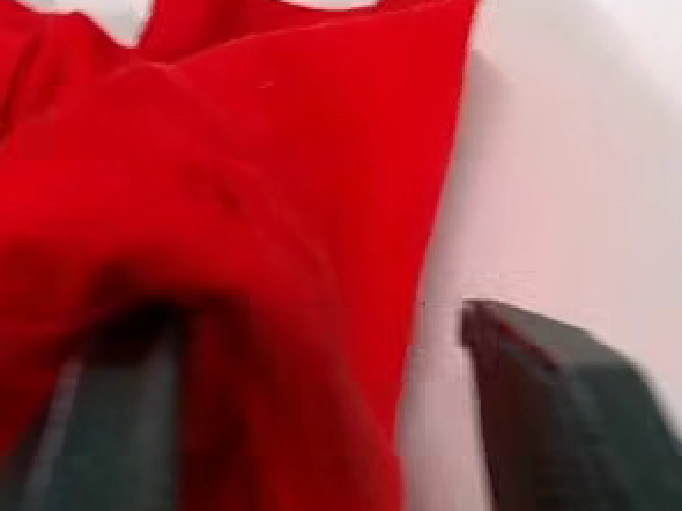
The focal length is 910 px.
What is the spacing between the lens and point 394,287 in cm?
14.7

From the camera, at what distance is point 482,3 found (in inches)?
7.31

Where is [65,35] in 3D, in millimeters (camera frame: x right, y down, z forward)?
(-68, -54, 219)

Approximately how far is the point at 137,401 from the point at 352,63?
0.10m

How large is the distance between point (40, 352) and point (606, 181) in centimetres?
10.4

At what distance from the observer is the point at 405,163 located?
15.6 cm

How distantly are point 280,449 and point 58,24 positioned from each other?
163 mm

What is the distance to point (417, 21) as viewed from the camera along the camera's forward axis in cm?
16.4

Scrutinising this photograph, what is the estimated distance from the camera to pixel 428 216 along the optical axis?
155 mm

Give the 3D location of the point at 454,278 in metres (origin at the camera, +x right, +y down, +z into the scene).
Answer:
(0.019, 0.004, 0.157)

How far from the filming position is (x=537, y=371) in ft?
0.27

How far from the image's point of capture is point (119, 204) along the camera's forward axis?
8.5 centimetres

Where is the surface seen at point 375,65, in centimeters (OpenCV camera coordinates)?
(0.6, -3.3, 15.8)

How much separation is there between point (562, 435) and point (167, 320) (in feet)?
0.11

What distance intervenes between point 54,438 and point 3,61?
17.9cm

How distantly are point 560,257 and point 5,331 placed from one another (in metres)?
0.10

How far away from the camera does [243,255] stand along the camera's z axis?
0.09 metres

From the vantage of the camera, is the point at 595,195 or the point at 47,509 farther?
the point at 595,195

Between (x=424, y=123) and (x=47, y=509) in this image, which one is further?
(x=424, y=123)

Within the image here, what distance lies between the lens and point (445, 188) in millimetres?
168
